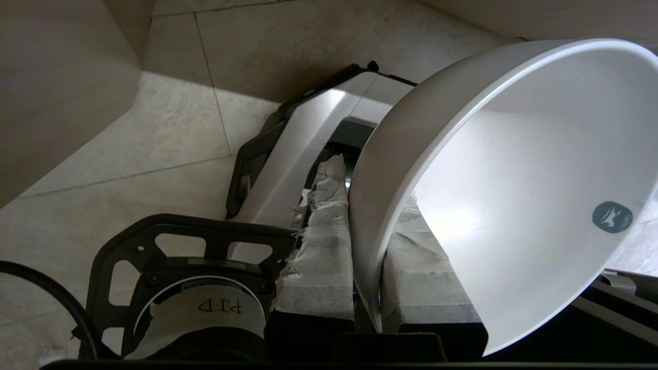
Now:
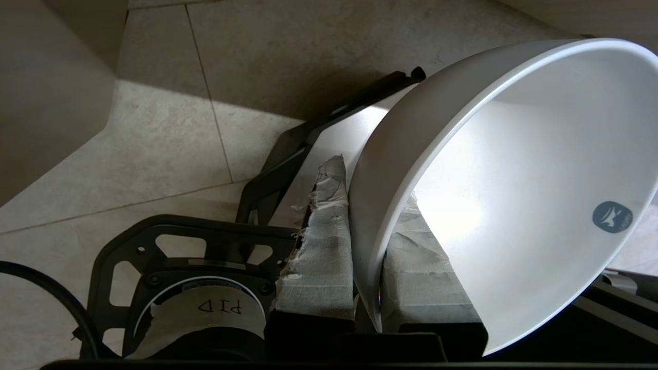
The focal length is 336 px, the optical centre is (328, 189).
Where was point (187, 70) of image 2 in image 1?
[195, 63]
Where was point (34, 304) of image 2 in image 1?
[70, 253]
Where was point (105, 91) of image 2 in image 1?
[135, 78]
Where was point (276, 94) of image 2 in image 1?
[265, 84]
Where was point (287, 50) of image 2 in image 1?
[274, 48]
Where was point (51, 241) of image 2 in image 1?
[85, 200]
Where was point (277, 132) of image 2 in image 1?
[267, 114]
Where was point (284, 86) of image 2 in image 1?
[271, 77]
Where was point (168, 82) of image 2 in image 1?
[180, 73]
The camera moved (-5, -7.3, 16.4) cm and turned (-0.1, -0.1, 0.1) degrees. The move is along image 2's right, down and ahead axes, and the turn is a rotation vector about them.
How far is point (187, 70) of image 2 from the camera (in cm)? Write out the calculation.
In image 1: (195, 63)
Lens distortion: small
Corrected for the turn = (195, 63) rotated by (0.1, 0.1, -0.1) degrees = (195, 63)
Parallax in x = 195 − 187 = 8 px, too small to triangulate
Depth by eye ≈ 58.7 cm
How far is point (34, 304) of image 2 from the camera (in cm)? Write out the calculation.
In image 1: (70, 253)
Lens distortion: small
Corrected for the turn = (70, 253) rotated by (0.1, 0.1, -0.1) degrees = (71, 253)
Parallax in y = 253 − 304 = -51 px
Pixels from centre = 253 − 189 = 64 px
Depth = (focal length × move down − pixels from centre × move ahead) / parallax = (336 × (-7.3) − 64 × 16.4) / (-51) = (-2452.8 − 1049.6) / (-51) = -3502.4 / (-51) = 68.7 cm
